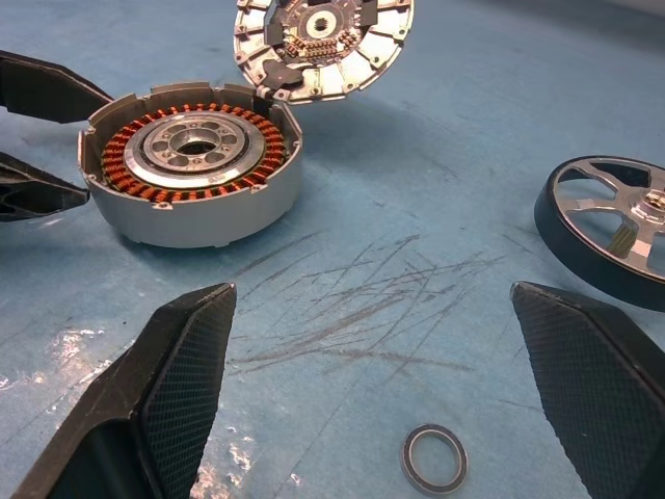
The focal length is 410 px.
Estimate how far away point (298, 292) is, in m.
0.179
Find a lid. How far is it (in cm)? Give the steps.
Pixel: (303, 51)
Opposite edges: (235, 51), (399, 51)
Size in the image = 399 - 235 = 164 px
True size ≈ 8.9 cm
Distance = focal length · true size / size in the image = 410 · 8.9 / 164 = 22.2 cm
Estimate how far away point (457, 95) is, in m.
0.305
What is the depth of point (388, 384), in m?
0.155
